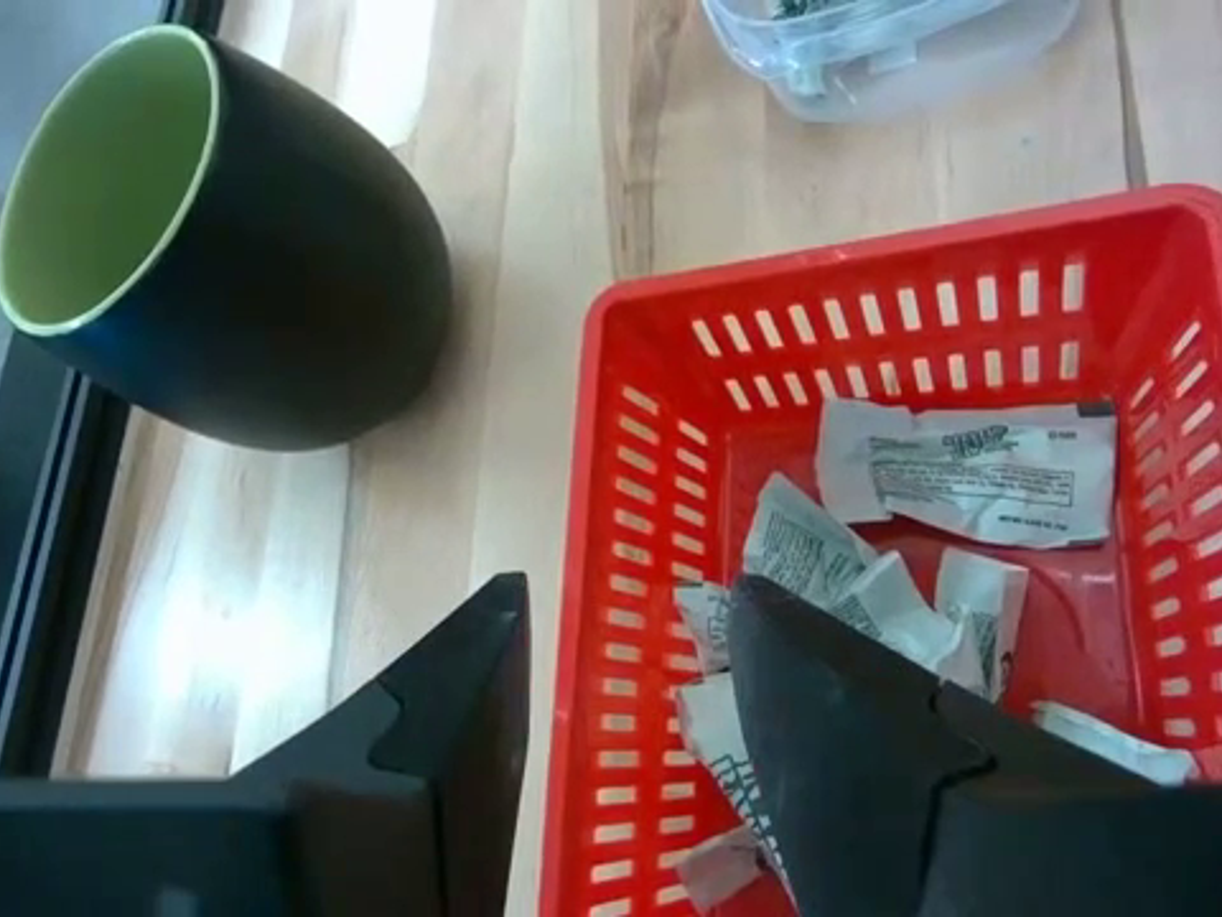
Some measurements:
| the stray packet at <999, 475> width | 2.8 cm |
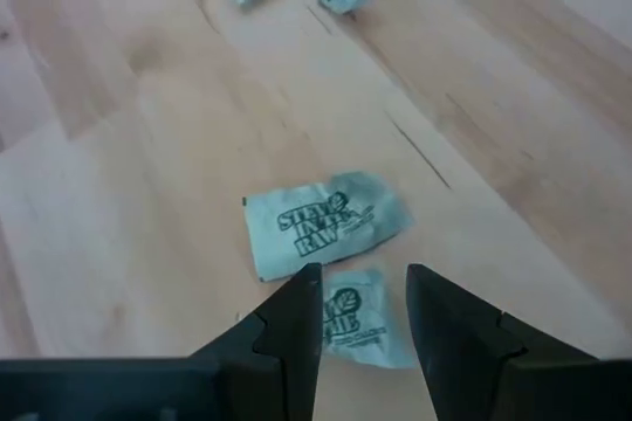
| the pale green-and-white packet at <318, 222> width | 2.9 cm |
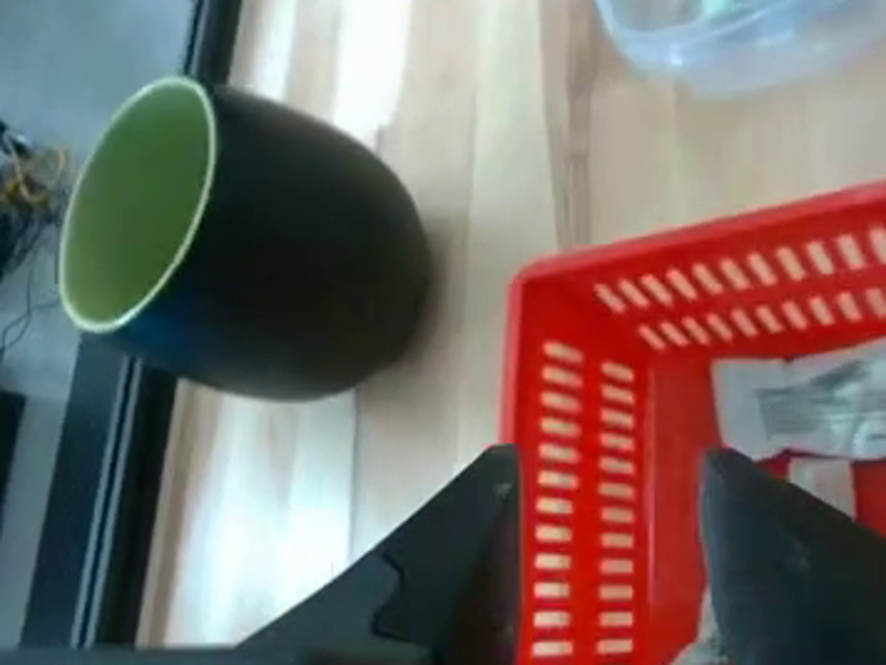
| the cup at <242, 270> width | 12.4 cm |
